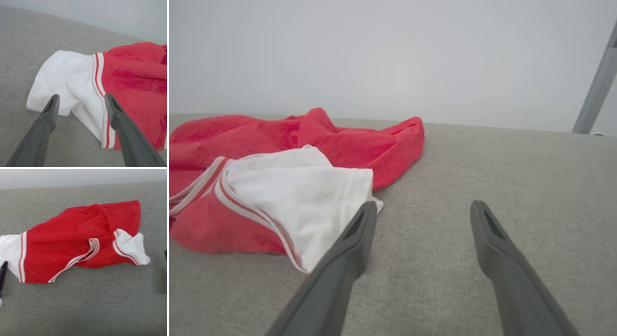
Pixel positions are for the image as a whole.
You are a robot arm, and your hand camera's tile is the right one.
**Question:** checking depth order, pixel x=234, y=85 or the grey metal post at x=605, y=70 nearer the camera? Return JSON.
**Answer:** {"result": "grey metal post at x=605, y=70"}

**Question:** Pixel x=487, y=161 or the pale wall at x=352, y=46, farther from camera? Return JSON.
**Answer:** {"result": "pale wall at x=352, y=46"}

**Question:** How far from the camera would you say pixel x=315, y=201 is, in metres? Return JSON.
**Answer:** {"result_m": 0.168}

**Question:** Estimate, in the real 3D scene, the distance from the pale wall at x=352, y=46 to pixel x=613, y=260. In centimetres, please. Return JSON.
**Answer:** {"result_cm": 54.5}

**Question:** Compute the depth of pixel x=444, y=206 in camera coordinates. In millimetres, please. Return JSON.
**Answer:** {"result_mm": 219}

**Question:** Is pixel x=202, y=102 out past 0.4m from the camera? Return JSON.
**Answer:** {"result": true}

